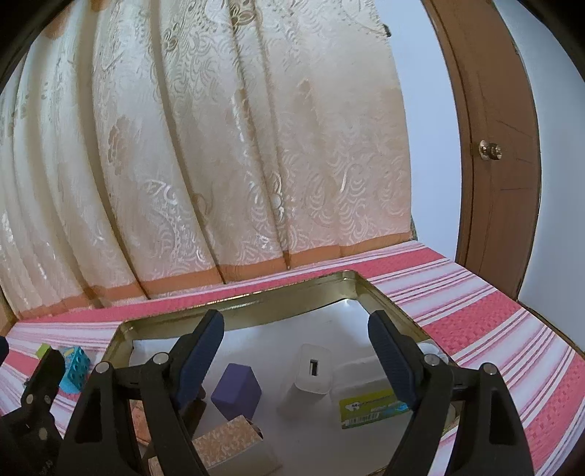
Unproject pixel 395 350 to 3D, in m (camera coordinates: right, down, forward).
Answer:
(0.041, 0.040, 0.078)

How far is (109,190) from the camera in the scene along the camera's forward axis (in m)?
0.264

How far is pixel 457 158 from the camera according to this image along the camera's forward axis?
0.439 metres

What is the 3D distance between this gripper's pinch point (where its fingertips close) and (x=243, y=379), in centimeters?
6.9

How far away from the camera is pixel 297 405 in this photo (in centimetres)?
11.9

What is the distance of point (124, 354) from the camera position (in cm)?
18.0

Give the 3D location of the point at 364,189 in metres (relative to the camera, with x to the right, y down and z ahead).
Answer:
(0.114, -0.104, 0.347)

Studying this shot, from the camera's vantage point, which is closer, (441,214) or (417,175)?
(417,175)

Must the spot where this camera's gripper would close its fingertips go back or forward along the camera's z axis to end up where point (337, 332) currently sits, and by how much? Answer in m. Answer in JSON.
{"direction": "forward", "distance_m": 0.095}

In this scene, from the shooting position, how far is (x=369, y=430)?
0.116m

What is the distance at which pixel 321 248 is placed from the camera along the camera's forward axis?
375mm

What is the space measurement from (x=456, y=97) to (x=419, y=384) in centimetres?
67.6

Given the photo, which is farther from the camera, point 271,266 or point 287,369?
point 271,266

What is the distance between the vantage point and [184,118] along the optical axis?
26.5 cm

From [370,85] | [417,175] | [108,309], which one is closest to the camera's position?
[370,85]

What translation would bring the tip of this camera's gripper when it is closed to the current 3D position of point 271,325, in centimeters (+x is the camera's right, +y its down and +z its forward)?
(-2.9, 4.8, 11.9)

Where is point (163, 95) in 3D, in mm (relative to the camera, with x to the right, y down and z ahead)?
(-196, -234, 230)

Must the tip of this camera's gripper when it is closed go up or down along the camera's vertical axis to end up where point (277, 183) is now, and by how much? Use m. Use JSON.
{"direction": "up", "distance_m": 0.135}

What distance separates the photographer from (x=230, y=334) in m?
0.239

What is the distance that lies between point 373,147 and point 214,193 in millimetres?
257

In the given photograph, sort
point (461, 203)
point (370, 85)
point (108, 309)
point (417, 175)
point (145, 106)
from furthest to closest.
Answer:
point (461, 203) → point (417, 175) → point (108, 309) → point (370, 85) → point (145, 106)

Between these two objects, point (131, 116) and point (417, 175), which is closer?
point (131, 116)

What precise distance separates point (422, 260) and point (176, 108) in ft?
1.561

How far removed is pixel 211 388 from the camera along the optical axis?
6.78 inches

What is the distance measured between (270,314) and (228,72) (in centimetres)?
32.1

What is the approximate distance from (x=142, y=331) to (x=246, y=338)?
0.131 metres

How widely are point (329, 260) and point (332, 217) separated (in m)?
0.077
